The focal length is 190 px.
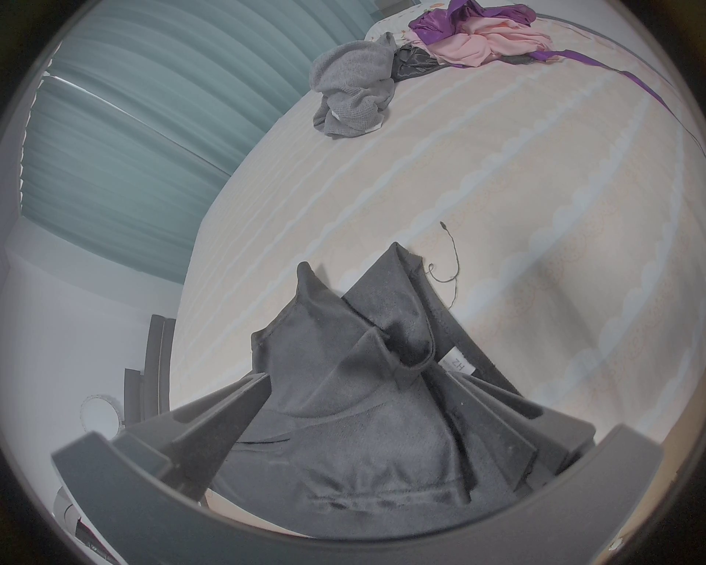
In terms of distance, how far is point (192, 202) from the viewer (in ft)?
4.067

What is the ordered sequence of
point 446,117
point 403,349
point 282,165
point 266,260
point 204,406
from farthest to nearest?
point 282,165, point 266,260, point 446,117, point 403,349, point 204,406

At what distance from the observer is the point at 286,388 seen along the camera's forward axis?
0.168 meters

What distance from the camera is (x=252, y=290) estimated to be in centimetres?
28.1

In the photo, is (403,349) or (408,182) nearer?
(403,349)

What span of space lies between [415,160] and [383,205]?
0.205 ft

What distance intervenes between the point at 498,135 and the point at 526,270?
13.9cm

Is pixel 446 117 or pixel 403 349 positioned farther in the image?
pixel 446 117

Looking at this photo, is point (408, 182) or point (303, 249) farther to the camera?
point (303, 249)

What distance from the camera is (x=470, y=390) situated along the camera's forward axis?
0.065m

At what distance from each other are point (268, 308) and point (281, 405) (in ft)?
0.409

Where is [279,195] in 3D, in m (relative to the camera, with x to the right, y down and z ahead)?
(-0.141, -0.167, 0.337)

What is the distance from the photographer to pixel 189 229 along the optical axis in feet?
4.649

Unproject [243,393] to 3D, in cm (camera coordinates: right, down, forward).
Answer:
(-4.4, 4.5, 6.4)

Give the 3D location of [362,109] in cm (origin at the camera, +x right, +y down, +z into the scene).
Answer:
(1.3, -23.5, 20.3)

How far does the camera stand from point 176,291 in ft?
5.817

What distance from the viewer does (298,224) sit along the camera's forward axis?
25.8cm

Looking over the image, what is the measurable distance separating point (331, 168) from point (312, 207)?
7.1 cm

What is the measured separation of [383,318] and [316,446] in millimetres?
122

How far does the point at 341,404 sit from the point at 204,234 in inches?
43.23

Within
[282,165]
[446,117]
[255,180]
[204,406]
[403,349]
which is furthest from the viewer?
[255,180]

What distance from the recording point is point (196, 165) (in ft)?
3.378

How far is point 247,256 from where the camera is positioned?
0.335m
